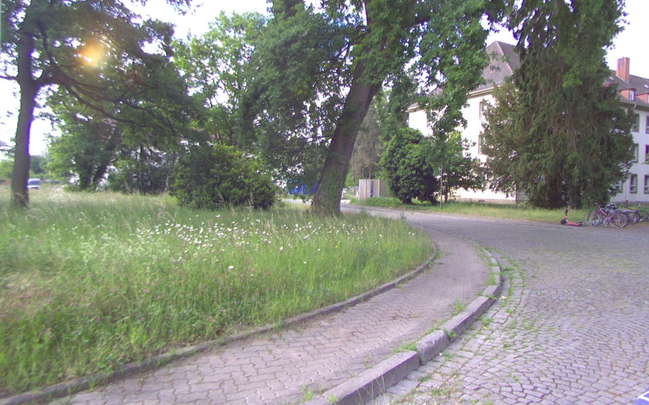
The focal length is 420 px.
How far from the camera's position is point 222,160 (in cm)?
2249

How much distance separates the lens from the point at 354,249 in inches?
284

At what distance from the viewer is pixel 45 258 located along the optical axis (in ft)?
15.0

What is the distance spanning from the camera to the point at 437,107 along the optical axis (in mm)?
10722

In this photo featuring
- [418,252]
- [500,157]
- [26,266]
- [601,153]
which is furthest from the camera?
[500,157]

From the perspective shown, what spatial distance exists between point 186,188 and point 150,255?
18039 millimetres

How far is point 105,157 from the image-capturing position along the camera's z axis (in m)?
39.7

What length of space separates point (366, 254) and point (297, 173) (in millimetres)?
10596

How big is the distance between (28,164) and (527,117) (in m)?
28.7

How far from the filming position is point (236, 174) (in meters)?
21.9

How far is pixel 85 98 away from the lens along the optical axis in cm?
2231

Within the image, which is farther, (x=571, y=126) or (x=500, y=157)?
(x=500, y=157)

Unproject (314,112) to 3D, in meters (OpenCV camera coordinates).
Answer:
(-0.47, -3.90, 18.69)

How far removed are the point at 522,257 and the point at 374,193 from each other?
35.3 m

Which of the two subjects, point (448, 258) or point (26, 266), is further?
point (448, 258)

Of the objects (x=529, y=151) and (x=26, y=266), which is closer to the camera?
(x=26, y=266)

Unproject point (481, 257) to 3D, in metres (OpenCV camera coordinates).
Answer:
(3.64, 1.23, 9.88)

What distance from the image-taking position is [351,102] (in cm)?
1496

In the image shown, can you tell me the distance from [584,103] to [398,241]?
78.7ft

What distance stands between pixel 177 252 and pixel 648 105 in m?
60.3

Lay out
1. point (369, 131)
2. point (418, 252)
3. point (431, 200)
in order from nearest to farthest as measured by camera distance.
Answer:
1. point (418, 252)
2. point (369, 131)
3. point (431, 200)

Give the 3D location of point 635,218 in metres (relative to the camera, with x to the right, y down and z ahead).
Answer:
(17.34, 0.84, 23.86)

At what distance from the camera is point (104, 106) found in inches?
929
